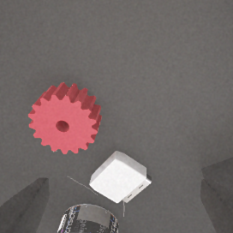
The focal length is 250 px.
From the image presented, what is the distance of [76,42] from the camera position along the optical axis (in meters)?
0.15

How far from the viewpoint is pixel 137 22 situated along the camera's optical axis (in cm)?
14.1

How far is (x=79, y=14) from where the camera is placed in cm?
14.2

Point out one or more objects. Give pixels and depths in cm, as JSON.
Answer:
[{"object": "gear", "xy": [67, 111], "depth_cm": 15.5}, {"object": "plug", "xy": [120, 178], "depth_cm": 19.0}]

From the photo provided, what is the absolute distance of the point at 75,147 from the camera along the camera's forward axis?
17.0 centimetres

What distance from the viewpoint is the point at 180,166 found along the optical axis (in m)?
0.19

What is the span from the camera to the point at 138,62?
15.4cm

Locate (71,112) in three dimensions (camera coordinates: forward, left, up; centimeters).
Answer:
(15.5, 2.8, 0.3)

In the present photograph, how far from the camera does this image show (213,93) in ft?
0.52

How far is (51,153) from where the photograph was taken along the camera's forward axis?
20.1 centimetres
